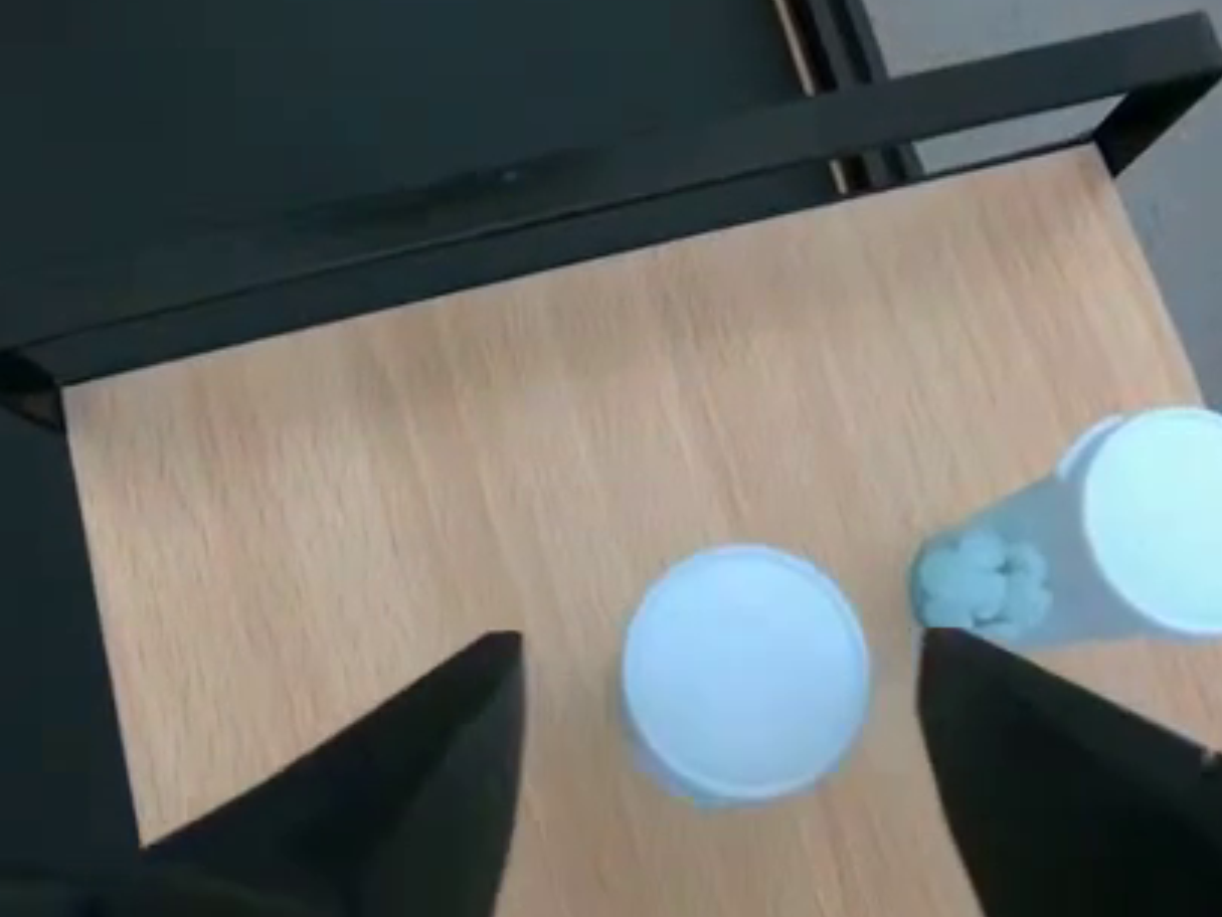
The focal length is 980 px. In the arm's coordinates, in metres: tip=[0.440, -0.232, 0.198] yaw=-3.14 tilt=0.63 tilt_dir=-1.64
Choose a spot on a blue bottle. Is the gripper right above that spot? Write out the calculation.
Blue bottle: pixel (746, 671)
Where the gripper would land: (720, 665)
Error right in the picture ≈ 0.002 m
Error up in the picture ≈ -0.002 m
Picture right, in the arm's axes = (cos(yaw), sin(yaw)) = (cos(-3.14), sin(-3.14)) = (-1.000, -0.002)
Picture up, in the arm's axes = (-sin(yaw), cos(yaw)) = (0.002, -1.000)
Move = error right × picture right + error up × picture up = 0.002 × (-1.000, -0.002) + (-0.002) × (0.002, -1.000) = (-0.002, 0.002) m
Goal = tip + move = (0.440, -0.232) + (-0.002, 0.002) = (0.438, -0.230) m
Length of the move = √((-0.002)² + 0.002²) = 0.003 m
Lined up (within 0.02 m)? 0.003 < 0.02, so yes
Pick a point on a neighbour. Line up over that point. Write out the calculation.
Neighbour: pixel (1157, 526)
Where the gripper would land: (720, 665)
Error right in the picture ≈ 0.050 m
Error up in the picture ≈ 0.015 m
Picture right, in the arm's axes = (cos(yaw), sin(yaw)) = (cos(-3.14), sin(-3.14)) = (-1.000, -0.002)
Picture up, in the arm's axes = (-sin(yaw), cos(yaw)) = (0.002, -1.000)
Move = error right × picture right + error up × picture up = 0.050 × (-1.000, -0.002) + 0.015 × (0.002, -1.000) = (-0.050, -0.015) m
Goal = tip + move = (0.440, -0.232) + (-0.050, -0.015) = (0.390, -0.247) m
Length of the move = √((-0.050)² + (-0.015)²) = 0.052 m
Lined up before moving (within 0.02 m)? 0.052 ≥ 0.02, so no
